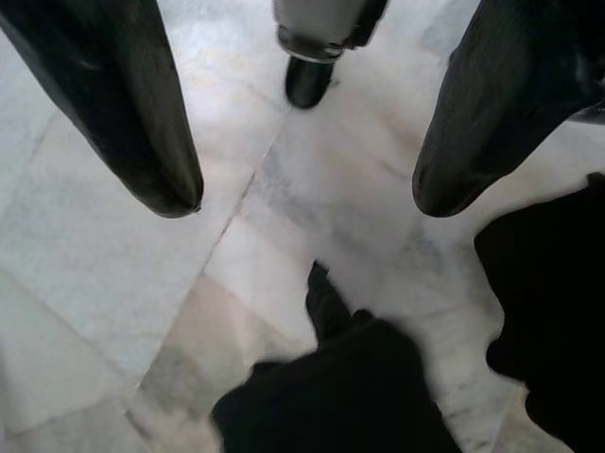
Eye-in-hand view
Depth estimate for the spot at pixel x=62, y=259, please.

61.5 centimeters, roughly.

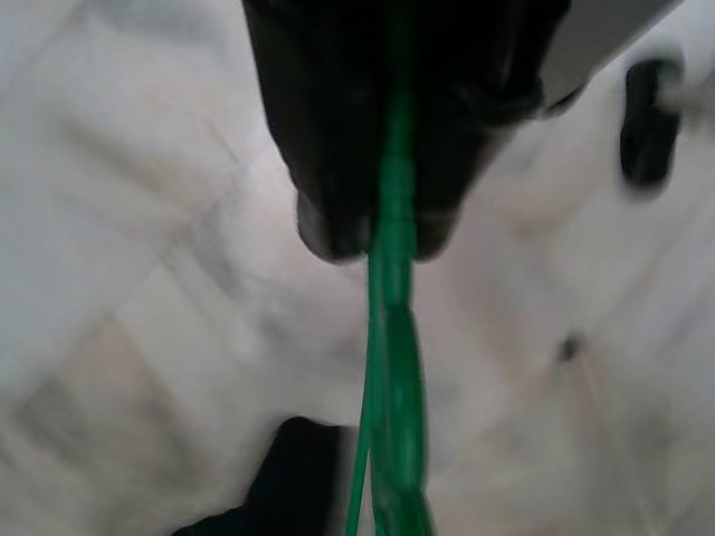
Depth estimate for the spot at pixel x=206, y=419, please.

71.6 centimeters, roughly.

